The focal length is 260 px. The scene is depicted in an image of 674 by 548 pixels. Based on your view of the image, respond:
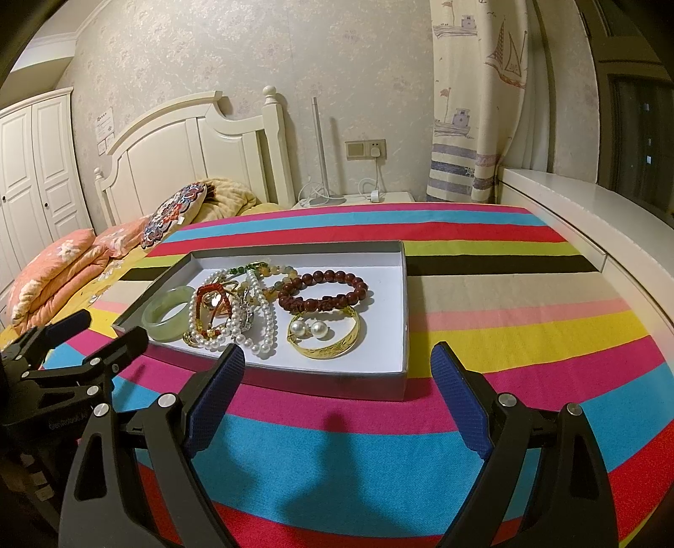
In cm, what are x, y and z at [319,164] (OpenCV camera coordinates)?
(-8.9, -51.8, 110.1)

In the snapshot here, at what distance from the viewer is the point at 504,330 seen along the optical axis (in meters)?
0.185

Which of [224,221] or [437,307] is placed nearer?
[437,307]

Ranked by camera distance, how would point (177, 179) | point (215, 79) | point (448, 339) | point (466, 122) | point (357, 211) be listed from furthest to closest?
point (177, 179), point (215, 79), point (466, 122), point (357, 211), point (448, 339)

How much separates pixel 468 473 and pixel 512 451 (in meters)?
0.089

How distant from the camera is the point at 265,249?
1.017 ft

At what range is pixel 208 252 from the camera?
33.2 centimetres

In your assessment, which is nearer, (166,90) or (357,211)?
(357,211)

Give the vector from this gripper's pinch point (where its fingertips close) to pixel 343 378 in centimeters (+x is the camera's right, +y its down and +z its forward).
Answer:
(0.1, 2.2, 1.4)

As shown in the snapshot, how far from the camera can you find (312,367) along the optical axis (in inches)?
7.21

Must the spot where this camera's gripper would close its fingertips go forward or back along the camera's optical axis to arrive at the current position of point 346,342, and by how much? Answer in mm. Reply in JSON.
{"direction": "forward", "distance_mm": 60}

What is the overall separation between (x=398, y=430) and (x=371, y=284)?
0.503 feet

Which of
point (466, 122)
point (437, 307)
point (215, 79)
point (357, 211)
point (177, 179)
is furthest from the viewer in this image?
point (177, 179)

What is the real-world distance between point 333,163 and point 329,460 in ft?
3.770

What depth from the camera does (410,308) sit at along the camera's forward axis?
22.8 centimetres

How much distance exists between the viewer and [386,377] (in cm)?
13.8

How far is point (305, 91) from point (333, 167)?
387mm

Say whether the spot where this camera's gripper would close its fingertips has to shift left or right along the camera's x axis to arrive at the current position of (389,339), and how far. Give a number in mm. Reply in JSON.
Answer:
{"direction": "right", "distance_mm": 38}

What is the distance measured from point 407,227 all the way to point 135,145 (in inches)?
65.86

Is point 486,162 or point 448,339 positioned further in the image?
point 486,162

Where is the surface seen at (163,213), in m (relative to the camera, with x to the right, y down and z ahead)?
(-0.744, -0.276, 0.893)

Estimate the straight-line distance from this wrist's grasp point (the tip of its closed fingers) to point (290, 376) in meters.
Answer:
0.045

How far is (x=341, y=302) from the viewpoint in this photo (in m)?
0.217

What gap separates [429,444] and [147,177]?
69.14 inches

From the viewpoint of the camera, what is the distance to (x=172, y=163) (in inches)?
43.95

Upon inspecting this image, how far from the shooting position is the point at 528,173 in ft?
1.505

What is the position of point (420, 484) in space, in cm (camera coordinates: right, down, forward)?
(4.4, 11.1, 10.2)
